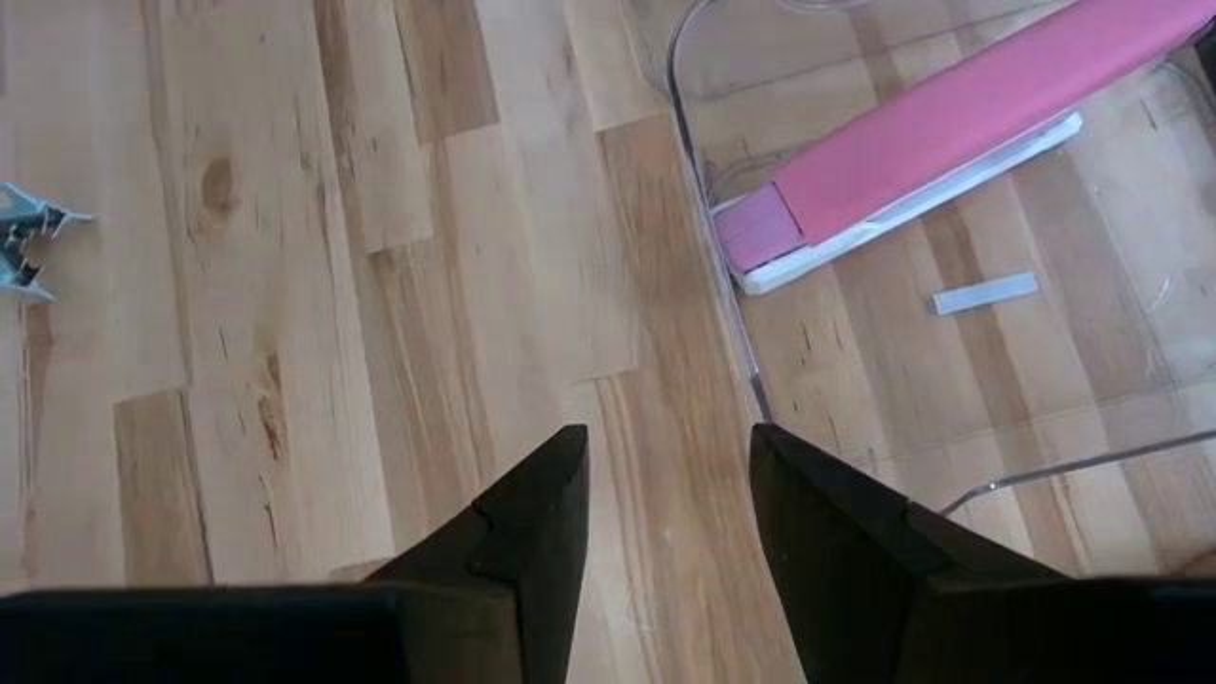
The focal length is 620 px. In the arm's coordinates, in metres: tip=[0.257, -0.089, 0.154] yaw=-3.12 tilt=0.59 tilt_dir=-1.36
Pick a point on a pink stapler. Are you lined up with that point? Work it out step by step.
Pink stapler: pixel (950, 133)
Spot straight below the gripper: (690, 470)
Gap right in the image ≈ 0.093 m
Gap up in the image ≈ 0.112 m
Image right, in the arm's axes = (cos(yaw), sin(yaw)) = (cos(-3.12), sin(-3.12)) = (-1.000, -0.022)
Image up, in the arm's axes = (-sin(yaw), cos(yaw)) = (0.022, -1.000)
Move = gap right × image right + gap up × image up = 0.093 × (-1.000, -0.022) + 0.112 × (0.022, -1.000) = (-0.091, -0.114) m
New position = tip + move = (0.257, -0.089) + (-0.091, -0.114) = (0.166, -0.203) m
Length of the move = √((-0.091)² + (-0.114)²) = 0.146 m
Lined up (within 0.02 m)? 0.146 ≥ 0.02, so no
